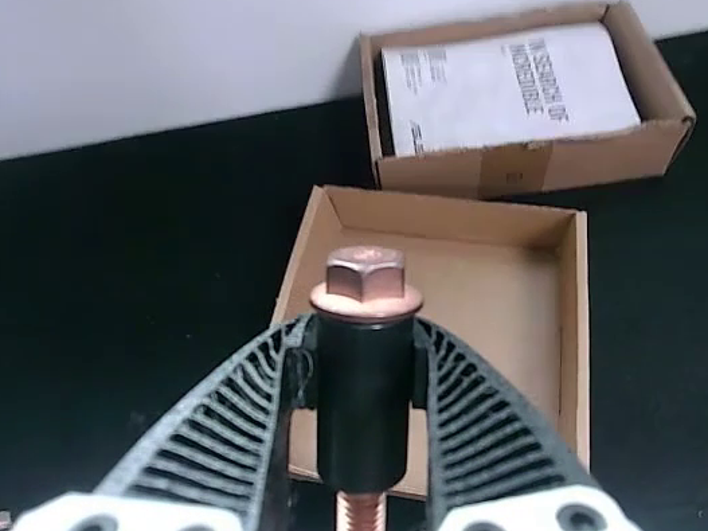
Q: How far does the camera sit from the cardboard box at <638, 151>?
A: About 360 millimetres.
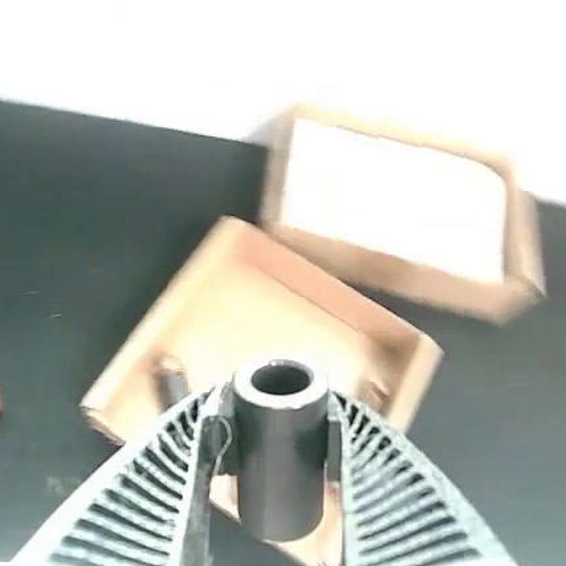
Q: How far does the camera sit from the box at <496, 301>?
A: About 422 millimetres.
